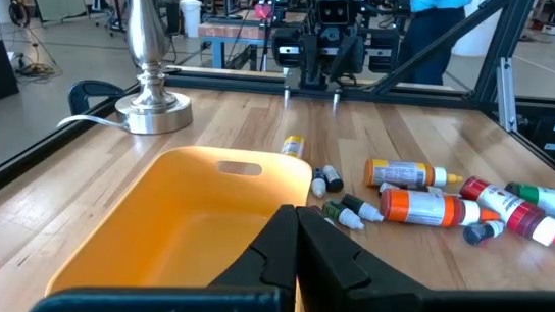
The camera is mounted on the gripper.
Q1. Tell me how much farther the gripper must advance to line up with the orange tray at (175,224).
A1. approximately 0.200 meters

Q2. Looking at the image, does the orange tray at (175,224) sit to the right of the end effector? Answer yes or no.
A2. no

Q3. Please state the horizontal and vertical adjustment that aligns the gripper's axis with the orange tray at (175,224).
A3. left: 0.106 meters, down: 0.117 meters

